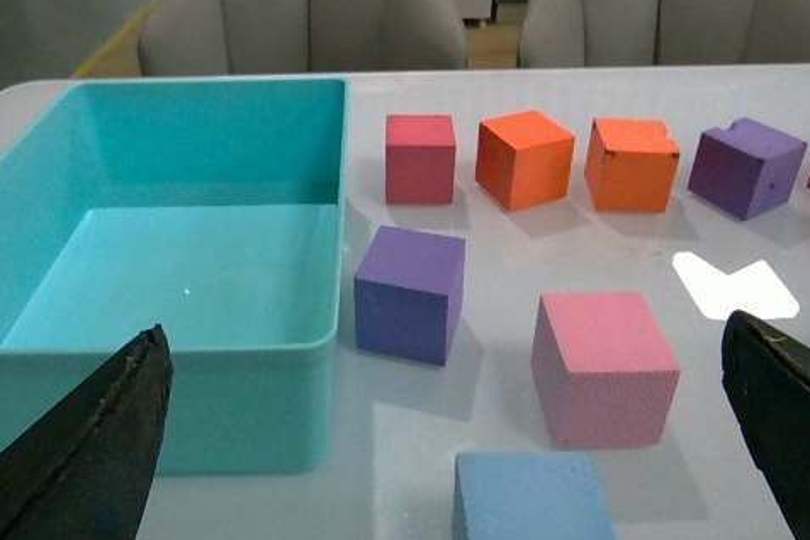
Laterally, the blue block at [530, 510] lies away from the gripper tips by 5.9 centimetres right.
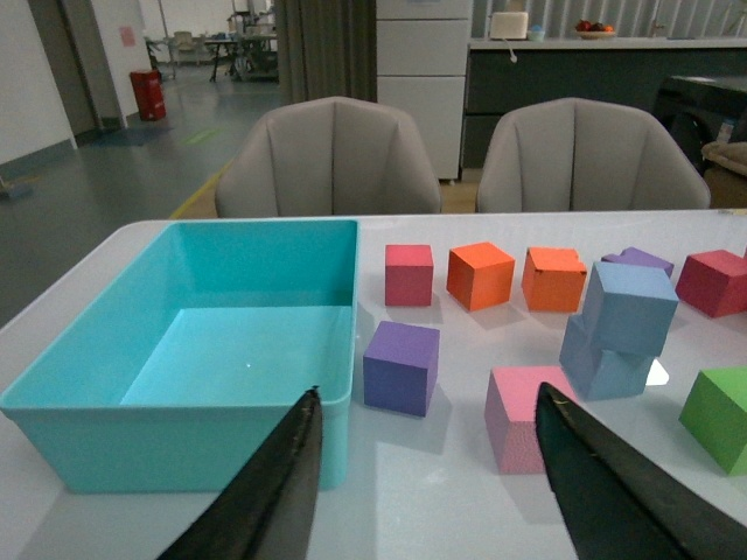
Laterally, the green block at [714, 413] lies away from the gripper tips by 27.1 centimetres right.
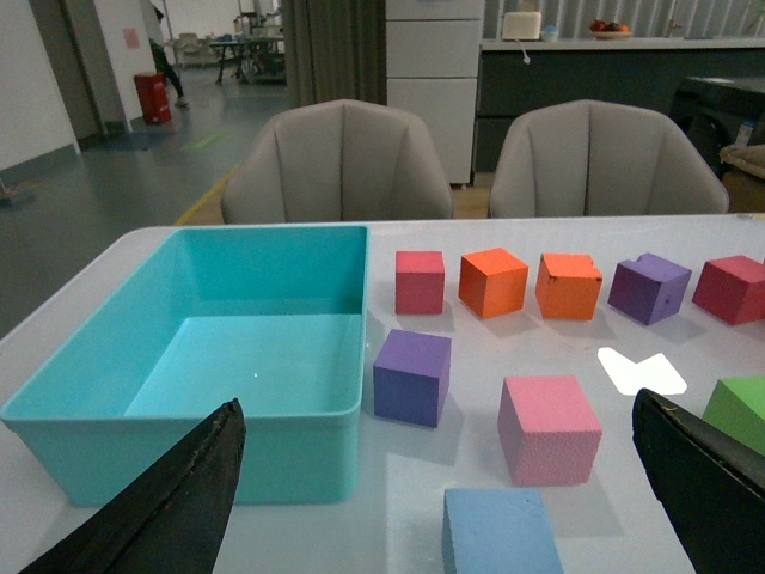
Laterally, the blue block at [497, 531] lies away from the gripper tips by 5.9 centimetres right.
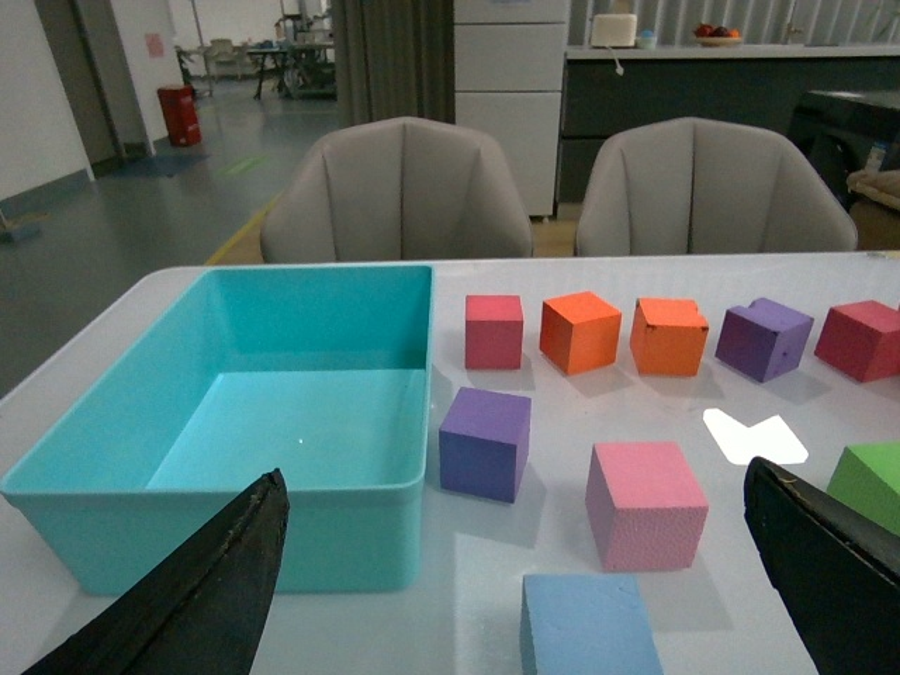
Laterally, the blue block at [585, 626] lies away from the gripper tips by 5.8 centimetres right.
